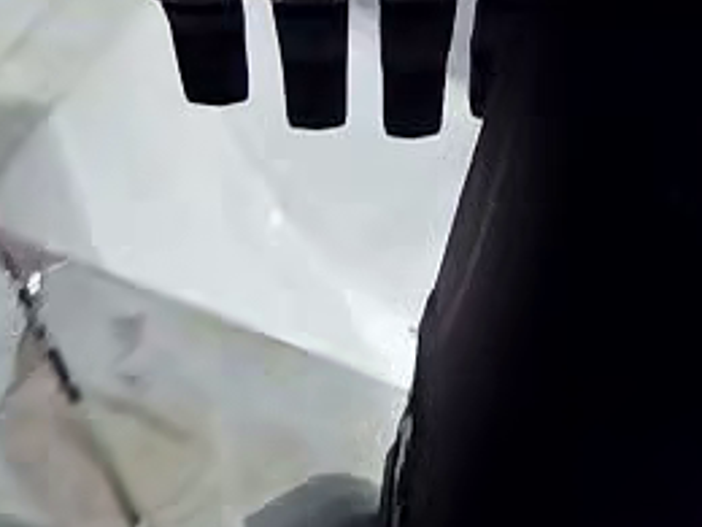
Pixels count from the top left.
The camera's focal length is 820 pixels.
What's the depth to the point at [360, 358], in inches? 7.0 inches
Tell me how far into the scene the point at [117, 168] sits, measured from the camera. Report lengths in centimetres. 20.0 centimetres
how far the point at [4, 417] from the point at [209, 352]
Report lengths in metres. 0.039 metres
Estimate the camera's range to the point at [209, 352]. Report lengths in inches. 6.2 inches
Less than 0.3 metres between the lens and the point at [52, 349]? yes
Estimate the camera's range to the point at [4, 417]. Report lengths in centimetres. 12.6 centimetres
